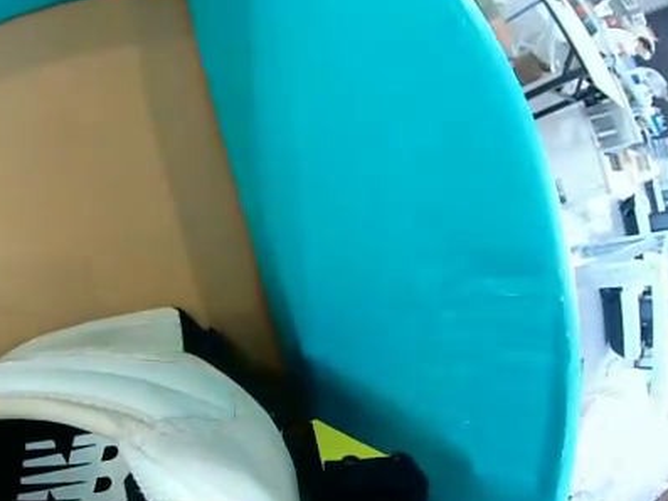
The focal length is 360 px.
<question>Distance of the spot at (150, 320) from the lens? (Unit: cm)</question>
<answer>around 11.2 centimeters</answer>
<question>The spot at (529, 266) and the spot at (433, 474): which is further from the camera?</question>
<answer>the spot at (433, 474)</answer>
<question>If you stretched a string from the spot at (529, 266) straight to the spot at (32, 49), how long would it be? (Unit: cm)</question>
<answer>around 22.7 centimeters</answer>
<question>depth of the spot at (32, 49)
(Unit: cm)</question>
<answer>around 11.4 centimeters</answer>
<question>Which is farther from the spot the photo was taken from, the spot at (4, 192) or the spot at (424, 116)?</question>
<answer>the spot at (4, 192)</answer>
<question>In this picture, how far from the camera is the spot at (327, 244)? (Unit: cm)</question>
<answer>around 11.1 centimeters</answer>
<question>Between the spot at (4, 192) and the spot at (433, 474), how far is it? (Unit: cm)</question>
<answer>around 19.8 centimeters</answer>
